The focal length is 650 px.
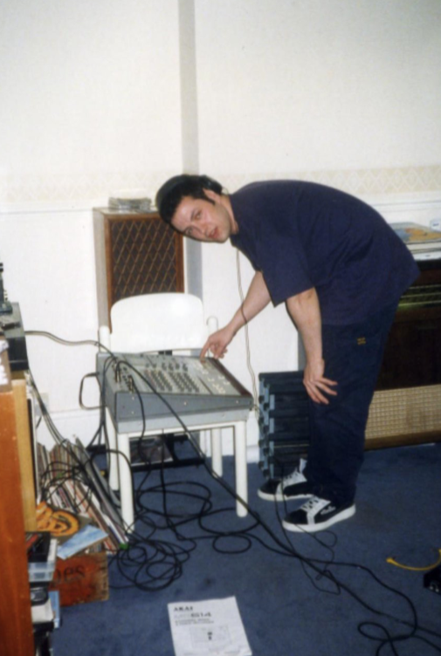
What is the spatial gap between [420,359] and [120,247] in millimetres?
1305

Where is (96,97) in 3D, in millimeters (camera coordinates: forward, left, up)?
(2768, 524, 976)

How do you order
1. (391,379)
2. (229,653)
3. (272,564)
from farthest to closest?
1. (391,379)
2. (272,564)
3. (229,653)

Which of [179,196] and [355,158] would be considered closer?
[179,196]

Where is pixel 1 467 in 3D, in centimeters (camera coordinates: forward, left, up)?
(113, 38, -24)

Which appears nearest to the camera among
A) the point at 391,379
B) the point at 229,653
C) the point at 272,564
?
the point at 229,653

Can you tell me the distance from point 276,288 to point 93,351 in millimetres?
1301

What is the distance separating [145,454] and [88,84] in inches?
62.6

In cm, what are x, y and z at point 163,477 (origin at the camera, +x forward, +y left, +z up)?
(275, 24, -64)

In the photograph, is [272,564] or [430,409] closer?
[272,564]

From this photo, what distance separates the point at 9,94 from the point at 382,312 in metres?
1.73

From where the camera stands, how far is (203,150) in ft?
8.62

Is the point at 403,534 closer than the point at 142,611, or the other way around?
the point at 142,611

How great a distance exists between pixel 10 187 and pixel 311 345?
4.87ft

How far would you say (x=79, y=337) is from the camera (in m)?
2.98

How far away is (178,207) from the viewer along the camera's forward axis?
2.04 m

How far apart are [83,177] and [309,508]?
5.48 feet

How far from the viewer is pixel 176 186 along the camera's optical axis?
2.03m

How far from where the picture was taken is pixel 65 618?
1.94 m

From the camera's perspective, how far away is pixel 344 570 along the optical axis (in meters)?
2.12

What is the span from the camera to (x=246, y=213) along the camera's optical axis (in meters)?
2.09

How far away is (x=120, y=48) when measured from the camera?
276 cm

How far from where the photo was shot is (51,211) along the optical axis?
280cm
